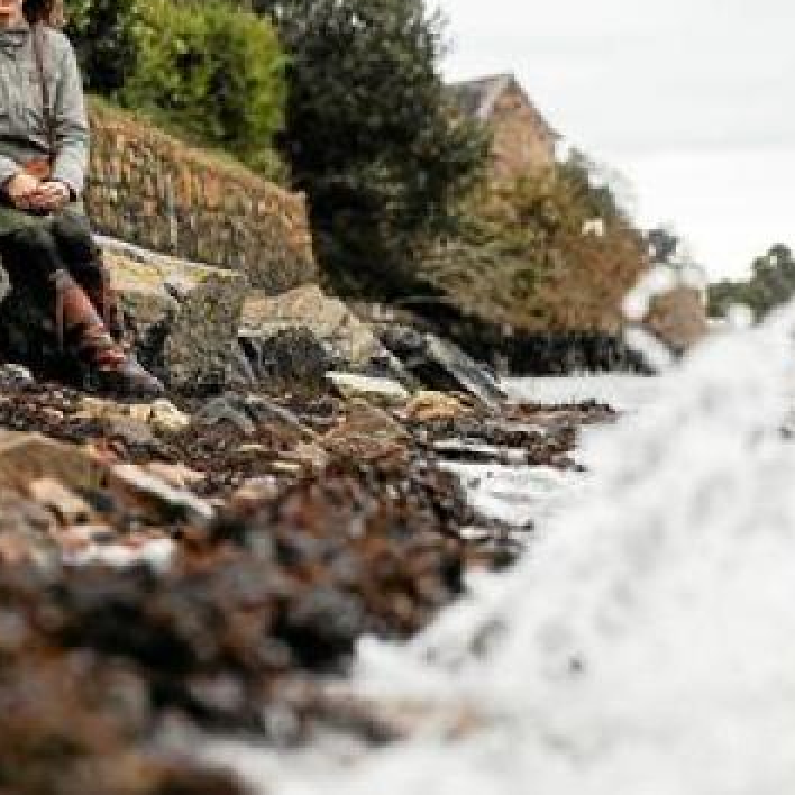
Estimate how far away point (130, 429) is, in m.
5.34
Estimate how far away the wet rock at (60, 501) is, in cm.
345.3
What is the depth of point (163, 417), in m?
6.18
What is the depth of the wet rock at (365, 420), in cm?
676.2
